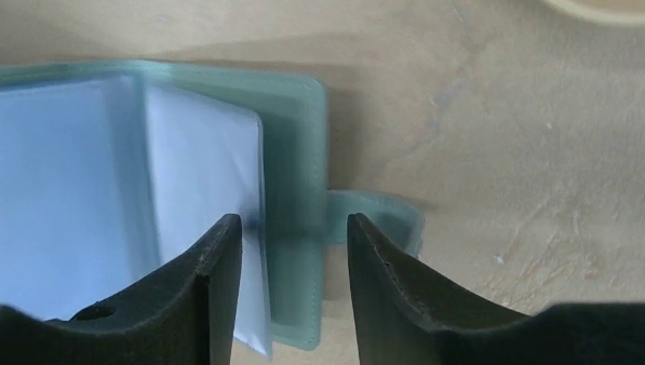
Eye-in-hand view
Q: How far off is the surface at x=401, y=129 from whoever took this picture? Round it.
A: 17 cm, roughly.
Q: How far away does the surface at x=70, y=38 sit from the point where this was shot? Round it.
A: Its depth is about 17 cm.
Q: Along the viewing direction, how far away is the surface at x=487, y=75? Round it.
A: It's roughly 15 cm from the lens.
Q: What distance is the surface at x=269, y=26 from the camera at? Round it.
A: The surface at x=269, y=26 sits about 16 cm away.
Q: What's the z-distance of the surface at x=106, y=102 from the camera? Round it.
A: Estimated at 16 cm.
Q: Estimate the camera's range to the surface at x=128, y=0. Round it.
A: The camera is 16 cm from the surface at x=128, y=0.
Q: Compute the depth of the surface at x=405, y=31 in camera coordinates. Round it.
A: Roughly 15 cm from the viewpoint.
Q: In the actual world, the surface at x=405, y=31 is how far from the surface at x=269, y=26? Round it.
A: It's about 5 cm.
